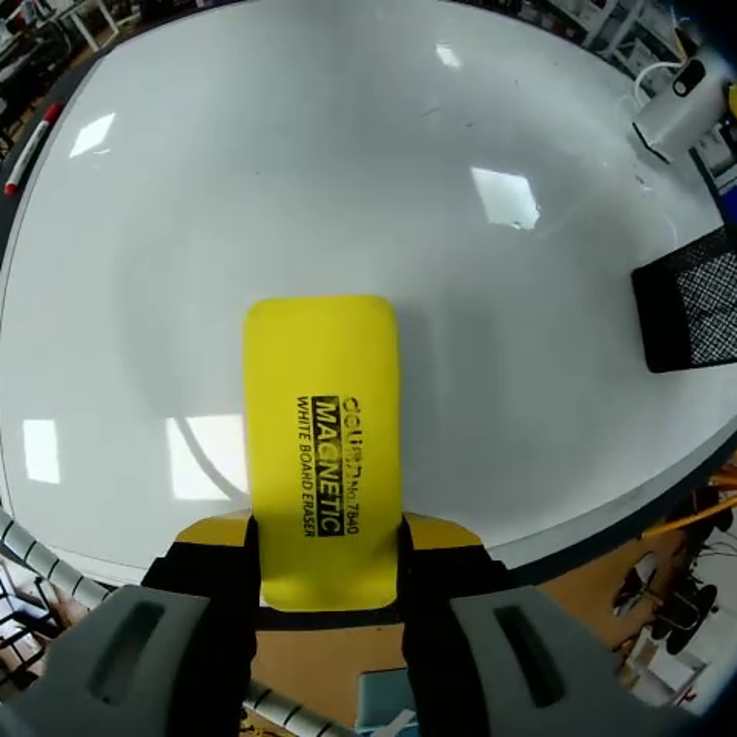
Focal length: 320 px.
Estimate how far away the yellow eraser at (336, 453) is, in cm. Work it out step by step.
Actual size ≈ 4.3 cm
Edges: (249, 455), (398, 452)
Size in pixels = √((398 − 249)² + (455 − 452)²) = 149 px
Depth = focal length × actual size / size in pixels = 320 × 4.3 / 149 = 9.2 cm
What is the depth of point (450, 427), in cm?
13.6
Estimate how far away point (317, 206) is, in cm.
14.6
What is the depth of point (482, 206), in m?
0.144
